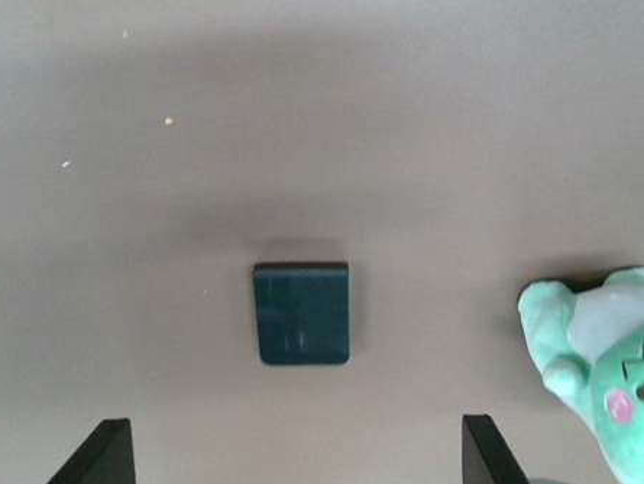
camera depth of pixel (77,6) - 14.1 in
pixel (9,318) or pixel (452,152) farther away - Pixel (9,318)
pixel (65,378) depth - 18.8 in
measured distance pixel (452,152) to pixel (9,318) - 14.6 in
